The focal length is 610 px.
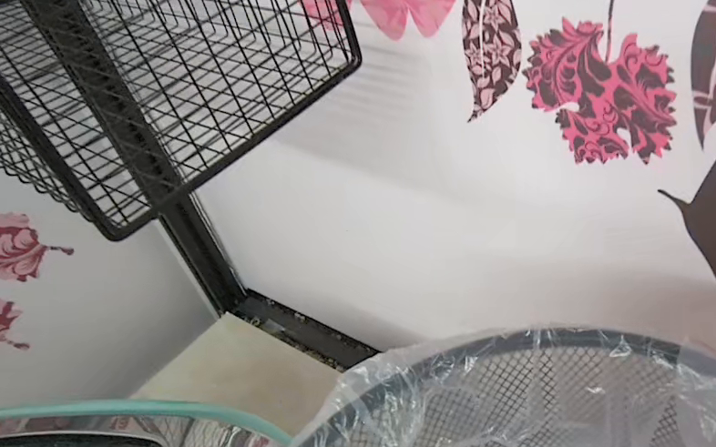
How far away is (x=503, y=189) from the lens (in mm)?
391

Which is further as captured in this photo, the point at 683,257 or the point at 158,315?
the point at 158,315

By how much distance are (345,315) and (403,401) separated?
0.40m

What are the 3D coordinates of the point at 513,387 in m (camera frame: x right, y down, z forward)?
(0.066, 0.065, 0.250)

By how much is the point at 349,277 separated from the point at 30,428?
265 mm

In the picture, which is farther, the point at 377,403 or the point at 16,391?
the point at 16,391

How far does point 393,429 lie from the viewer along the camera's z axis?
0.25m

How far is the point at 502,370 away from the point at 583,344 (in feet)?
0.12

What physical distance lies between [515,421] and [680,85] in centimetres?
16.7

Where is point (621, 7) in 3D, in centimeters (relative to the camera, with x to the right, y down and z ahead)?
(12.2, -9.4, 27.1)

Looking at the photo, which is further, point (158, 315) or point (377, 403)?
point (158, 315)

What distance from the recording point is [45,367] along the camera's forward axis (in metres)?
0.69

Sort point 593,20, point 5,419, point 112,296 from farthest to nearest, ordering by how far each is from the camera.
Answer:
1. point 112,296
2. point 5,419
3. point 593,20

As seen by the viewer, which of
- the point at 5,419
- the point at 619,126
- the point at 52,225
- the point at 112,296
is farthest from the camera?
the point at 112,296

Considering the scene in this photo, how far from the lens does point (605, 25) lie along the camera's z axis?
0.923 ft

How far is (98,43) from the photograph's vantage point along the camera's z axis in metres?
0.63

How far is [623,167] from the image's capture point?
31.7 cm

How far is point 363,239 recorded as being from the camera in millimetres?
540

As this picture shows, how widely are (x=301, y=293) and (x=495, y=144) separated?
353mm

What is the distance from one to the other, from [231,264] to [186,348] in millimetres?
117

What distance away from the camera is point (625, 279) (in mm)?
358

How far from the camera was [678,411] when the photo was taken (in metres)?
0.22

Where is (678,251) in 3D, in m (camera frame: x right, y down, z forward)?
(0.183, 0.014, 0.319)
